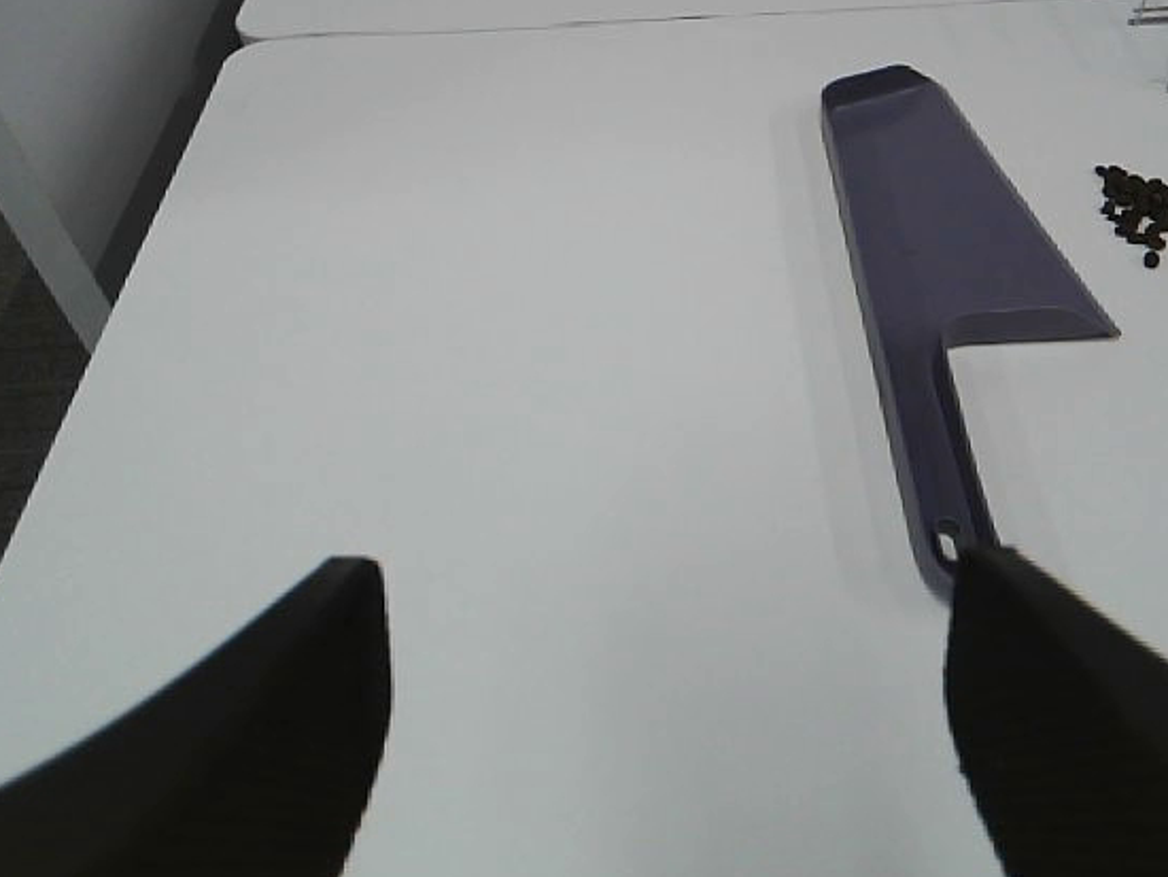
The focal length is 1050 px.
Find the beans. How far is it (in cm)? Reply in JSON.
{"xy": [1145, 204], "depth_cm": 53.1}
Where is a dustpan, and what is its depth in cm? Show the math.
Pixel: (943, 270)
Opposite edges: (867, 347), (1091, 297)
Size in the image = √((1091 - 867)² + (347 - 297)²) = 230 px
Actual size ≈ 11.0 cm
Depth = focal length · actual size / size in the image = 1050 · 11.0 / 230 = 50.2 cm
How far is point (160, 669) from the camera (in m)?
0.389
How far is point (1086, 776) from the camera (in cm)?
8.8
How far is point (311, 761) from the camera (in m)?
0.097
